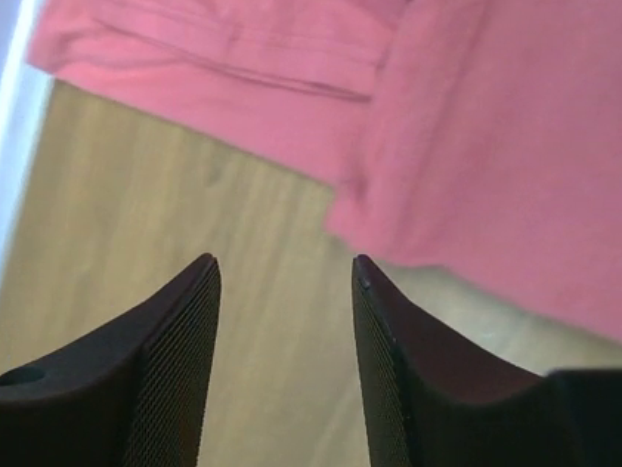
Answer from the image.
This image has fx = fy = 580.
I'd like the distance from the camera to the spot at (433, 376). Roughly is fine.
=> 3 in.
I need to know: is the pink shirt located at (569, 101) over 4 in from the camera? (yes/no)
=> Yes.
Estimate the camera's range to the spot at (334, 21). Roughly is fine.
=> 11 in.
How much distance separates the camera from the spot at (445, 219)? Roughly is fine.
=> 11 in.
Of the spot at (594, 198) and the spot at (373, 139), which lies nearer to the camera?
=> The spot at (594, 198).
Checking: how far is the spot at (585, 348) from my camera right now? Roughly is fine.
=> 10 in.
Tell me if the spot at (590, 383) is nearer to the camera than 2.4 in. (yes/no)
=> Yes.
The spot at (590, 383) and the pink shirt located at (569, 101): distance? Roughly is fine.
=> 10 in.
